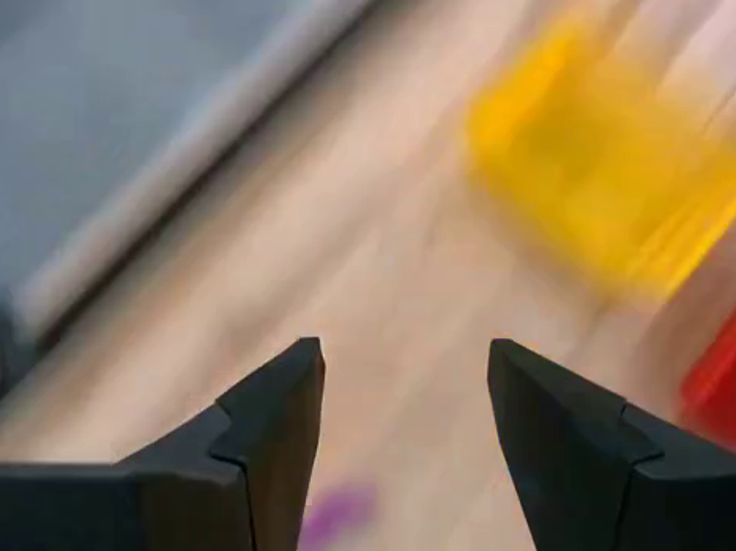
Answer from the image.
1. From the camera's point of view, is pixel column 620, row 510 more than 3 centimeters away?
Yep
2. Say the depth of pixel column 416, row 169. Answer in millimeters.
345
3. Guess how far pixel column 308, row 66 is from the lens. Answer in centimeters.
35
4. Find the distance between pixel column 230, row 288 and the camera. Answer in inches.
13
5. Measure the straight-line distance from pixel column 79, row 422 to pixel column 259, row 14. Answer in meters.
0.31
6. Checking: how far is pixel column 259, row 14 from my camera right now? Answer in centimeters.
39
